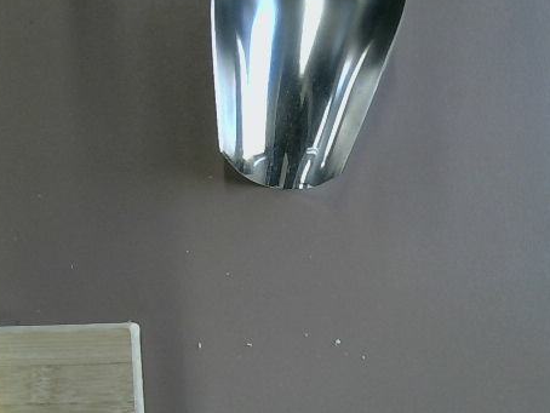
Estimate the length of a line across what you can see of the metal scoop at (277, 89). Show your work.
Physical size ≈ 8.7 cm
Endpoints: (213, 89), (377, 89)
Size in pixels = 377 − 213 = 164 px
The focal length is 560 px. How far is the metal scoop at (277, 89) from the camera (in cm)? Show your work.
Depth = focal length × physical size / size in pixels = 560 × 8.7 / 164 = 29.7 cm
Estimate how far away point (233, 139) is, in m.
0.305
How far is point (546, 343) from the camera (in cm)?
32.7
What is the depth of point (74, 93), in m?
0.317
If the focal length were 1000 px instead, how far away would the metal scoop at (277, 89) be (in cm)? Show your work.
Depth = focal length × physical size / size in pixels = 1000 × 8.7 / 164 = 53.0 cm
